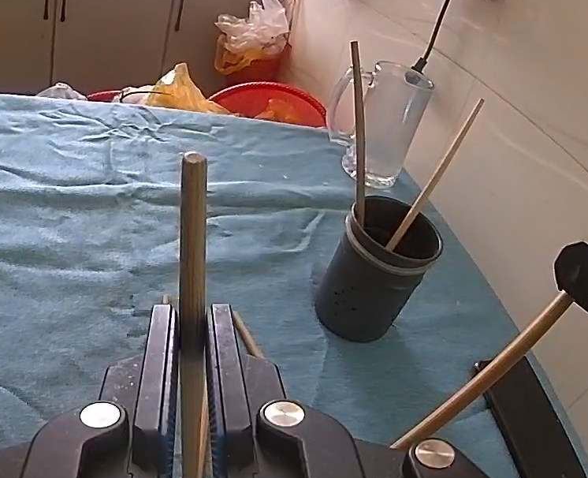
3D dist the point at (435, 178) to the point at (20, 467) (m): 0.389
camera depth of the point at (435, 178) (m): 0.405
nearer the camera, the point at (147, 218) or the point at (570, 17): point at (147, 218)
